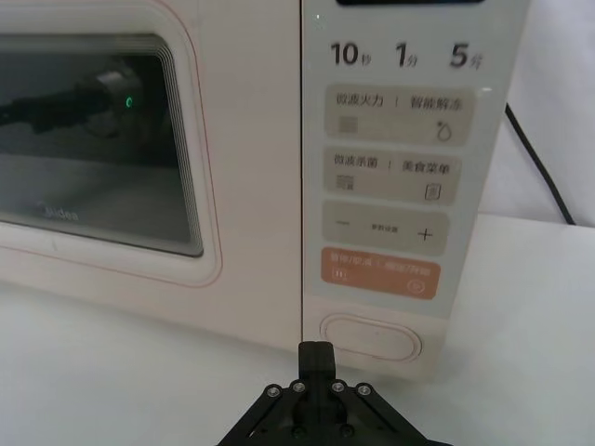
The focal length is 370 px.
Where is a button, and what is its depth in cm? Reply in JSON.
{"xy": [385, 341], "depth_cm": 20.9}
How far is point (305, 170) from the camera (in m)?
0.174
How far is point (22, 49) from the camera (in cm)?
19.3
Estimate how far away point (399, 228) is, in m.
0.173
